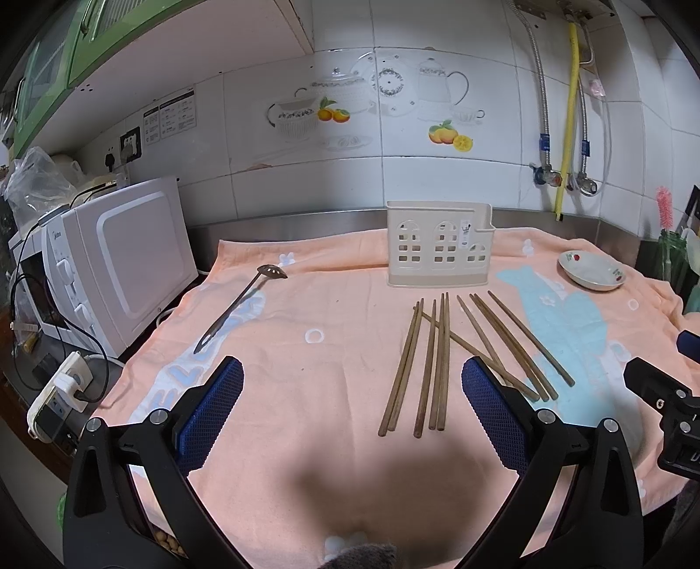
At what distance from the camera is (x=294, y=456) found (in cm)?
20.2

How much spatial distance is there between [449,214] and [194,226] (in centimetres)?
56.0

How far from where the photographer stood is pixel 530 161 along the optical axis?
483mm

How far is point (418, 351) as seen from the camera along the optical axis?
32.1 cm

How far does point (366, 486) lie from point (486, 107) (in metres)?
0.666

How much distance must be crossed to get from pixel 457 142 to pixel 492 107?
0.128 metres

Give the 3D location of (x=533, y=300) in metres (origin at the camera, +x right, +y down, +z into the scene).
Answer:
(0.323, 0.030, 0.401)

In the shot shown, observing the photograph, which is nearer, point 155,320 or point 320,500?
point 320,500

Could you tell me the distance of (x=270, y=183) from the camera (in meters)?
0.532

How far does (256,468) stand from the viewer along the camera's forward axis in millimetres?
187

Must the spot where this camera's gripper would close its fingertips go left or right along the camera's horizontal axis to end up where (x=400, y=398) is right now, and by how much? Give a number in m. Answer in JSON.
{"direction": "right", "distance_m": 0.050}

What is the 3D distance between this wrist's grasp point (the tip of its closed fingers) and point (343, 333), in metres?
0.235

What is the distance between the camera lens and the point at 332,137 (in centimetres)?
48.8

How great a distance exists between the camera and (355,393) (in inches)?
10.56

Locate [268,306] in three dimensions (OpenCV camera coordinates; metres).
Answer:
(-0.138, 0.038, 0.431)

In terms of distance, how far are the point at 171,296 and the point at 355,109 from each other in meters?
0.523

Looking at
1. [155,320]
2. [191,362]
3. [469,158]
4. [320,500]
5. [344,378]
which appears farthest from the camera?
[469,158]

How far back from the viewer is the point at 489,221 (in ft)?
1.456

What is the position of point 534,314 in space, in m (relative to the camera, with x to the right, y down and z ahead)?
(0.296, 0.050, 0.364)

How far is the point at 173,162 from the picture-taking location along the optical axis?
0.497 m

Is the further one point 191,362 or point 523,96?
point 523,96

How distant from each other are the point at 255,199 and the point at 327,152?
0.189 metres

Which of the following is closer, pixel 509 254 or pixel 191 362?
pixel 191 362

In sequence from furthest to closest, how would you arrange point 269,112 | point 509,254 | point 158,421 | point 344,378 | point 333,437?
point 509,254
point 269,112
point 344,378
point 333,437
point 158,421

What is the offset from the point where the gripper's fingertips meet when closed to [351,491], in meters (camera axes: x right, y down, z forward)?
(0.000, 0.134, 0.039)

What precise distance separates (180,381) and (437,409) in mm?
307

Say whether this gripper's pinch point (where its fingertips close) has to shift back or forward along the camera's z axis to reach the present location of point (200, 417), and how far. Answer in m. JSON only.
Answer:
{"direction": "back", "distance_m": 0.062}
